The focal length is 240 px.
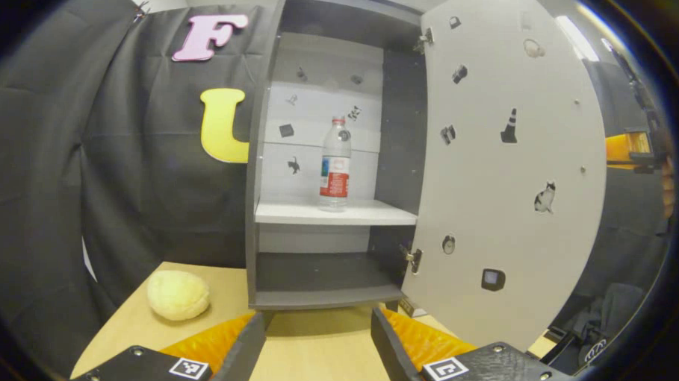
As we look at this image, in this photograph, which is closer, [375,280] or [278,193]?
[375,280]

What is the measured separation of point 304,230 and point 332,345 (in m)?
0.395

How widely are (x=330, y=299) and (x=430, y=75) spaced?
625 millimetres

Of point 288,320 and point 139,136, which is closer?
point 288,320

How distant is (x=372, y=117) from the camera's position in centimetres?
75.9

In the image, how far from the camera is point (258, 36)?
0.816 meters

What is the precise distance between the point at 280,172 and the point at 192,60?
70.3cm

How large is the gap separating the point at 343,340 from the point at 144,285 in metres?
0.645

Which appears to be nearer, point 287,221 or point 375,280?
point 287,221

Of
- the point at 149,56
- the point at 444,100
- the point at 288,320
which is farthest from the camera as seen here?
the point at 149,56

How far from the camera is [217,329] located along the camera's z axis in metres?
0.103

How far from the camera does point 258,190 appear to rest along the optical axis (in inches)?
19.87

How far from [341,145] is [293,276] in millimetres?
381

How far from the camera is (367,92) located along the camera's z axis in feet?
2.447

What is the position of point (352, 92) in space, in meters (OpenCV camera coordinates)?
(0.050, -0.371, 0.732)

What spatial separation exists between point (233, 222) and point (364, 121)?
0.596 m

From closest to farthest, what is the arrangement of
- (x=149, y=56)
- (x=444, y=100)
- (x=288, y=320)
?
1. (x=444, y=100)
2. (x=288, y=320)
3. (x=149, y=56)

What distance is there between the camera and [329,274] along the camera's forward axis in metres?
0.596

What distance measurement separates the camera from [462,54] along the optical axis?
359 millimetres

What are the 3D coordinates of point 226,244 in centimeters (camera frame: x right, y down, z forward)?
(-40.5, 22.0, 77.3)

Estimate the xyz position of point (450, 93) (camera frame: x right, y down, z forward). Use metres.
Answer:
(0.231, -0.224, 0.413)

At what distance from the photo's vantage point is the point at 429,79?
480 millimetres

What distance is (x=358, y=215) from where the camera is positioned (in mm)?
505
